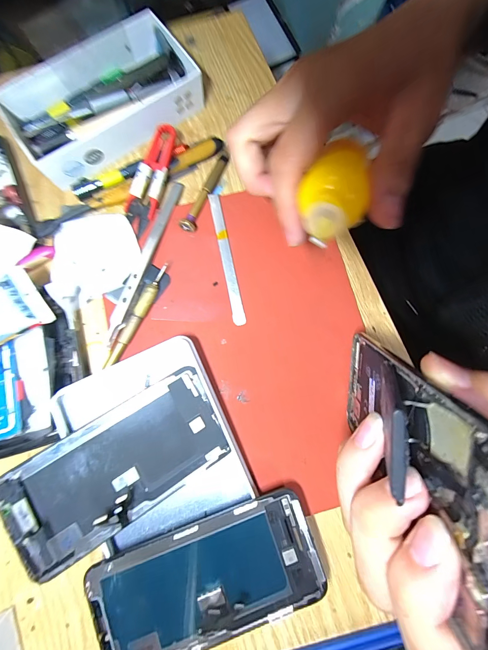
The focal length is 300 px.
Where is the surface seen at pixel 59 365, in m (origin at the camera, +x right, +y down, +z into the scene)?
(-0.141, 0.026, 0.229)

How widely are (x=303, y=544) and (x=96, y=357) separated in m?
0.191

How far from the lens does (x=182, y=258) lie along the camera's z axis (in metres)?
0.236

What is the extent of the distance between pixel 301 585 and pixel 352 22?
0.766 metres

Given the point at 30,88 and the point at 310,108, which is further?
the point at 30,88

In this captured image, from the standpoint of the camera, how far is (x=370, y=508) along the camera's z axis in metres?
0.127

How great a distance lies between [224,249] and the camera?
0.777ft

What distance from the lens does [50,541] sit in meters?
0.199

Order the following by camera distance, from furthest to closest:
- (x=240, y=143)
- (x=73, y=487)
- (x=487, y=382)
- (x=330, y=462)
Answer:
(x=330, y=462) → (x=73, y=487) → (x=240, y=143) → (x=487, y=382)

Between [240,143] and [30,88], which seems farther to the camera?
[30,88]

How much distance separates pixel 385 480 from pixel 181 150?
10.63 inches

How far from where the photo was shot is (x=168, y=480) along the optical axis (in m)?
0.215

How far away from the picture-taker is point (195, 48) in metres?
0.254

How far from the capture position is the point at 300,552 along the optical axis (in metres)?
0.216

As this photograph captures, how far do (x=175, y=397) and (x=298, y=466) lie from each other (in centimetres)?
10.1

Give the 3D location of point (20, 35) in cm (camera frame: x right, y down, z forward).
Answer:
(-57.6, -74.8, 63.3)

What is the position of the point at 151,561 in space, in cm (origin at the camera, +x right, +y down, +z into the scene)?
(-5.8, 14.1, 20.9)

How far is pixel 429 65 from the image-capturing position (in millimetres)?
134

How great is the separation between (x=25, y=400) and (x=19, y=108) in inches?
9.47

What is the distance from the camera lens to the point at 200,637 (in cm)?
21.1

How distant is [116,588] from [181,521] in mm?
48

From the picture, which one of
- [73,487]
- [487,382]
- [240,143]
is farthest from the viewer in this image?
[73,487]

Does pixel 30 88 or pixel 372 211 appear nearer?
pixel 372 211
